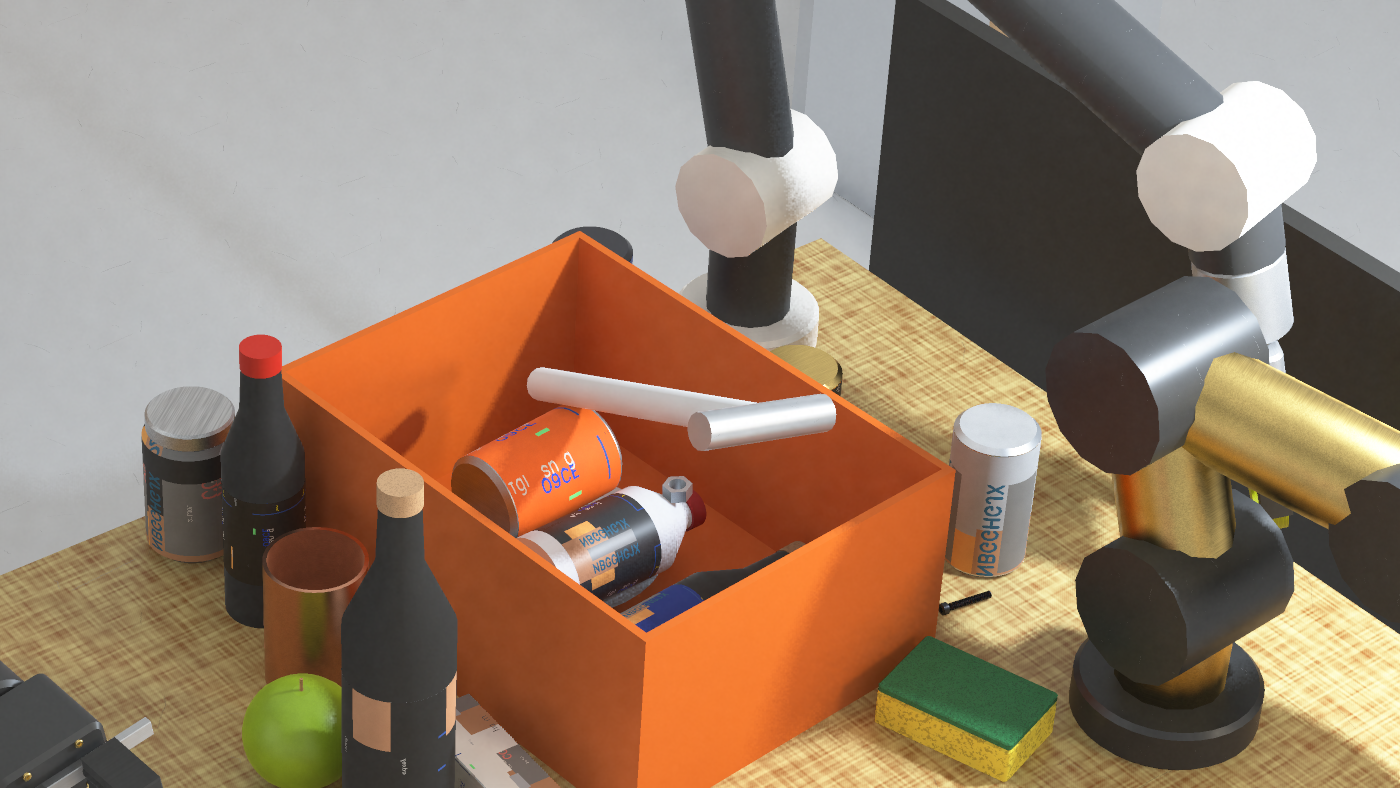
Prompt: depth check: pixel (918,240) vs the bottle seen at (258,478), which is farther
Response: pixel (918,240)

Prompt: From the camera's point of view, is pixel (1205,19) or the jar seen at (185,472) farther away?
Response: pixel (1205,19)

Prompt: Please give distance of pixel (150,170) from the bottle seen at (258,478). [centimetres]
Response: 184

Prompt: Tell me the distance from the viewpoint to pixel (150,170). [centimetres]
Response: 425

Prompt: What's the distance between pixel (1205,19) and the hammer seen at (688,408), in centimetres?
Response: 242

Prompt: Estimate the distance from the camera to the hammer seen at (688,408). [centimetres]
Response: 244

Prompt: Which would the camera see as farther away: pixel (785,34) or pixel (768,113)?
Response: pixel (785,34)

